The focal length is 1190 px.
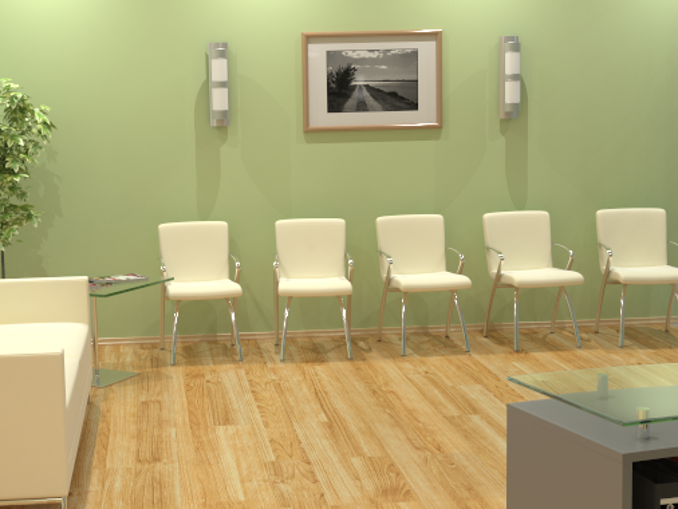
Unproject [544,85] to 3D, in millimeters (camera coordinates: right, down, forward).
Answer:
(1464, -1215, 8661)

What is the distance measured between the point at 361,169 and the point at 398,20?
108 centimetres

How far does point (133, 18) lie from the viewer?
8137 mm

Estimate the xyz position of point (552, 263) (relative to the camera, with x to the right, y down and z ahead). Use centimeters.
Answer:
(155, 6, 884)

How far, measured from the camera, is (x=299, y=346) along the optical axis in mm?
8323

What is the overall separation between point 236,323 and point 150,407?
1332 mm

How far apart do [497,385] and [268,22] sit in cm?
300

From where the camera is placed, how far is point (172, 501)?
515 centimetres

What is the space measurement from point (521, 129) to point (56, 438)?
491cm

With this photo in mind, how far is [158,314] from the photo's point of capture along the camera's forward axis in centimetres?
844

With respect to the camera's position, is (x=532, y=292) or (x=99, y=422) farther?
(x=532, y=292)

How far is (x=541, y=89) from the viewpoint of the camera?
8.66 m

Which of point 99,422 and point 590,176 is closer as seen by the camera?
point 99,422

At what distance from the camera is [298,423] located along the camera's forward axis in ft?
20.9

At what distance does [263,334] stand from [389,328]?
920 millimetres

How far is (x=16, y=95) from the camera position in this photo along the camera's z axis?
7.50 meters

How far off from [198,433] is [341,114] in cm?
307

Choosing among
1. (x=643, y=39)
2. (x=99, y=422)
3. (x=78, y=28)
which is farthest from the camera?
(x=643, y=39)

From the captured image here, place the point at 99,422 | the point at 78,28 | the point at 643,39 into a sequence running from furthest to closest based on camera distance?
the point at 643,39
the point at 78,28
the point at 99,422

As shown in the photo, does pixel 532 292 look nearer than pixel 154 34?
No

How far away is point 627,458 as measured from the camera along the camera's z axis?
2254mm

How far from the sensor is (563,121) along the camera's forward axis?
872cm

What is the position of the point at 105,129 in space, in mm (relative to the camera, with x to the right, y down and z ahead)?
(-1635, -878, 8207)
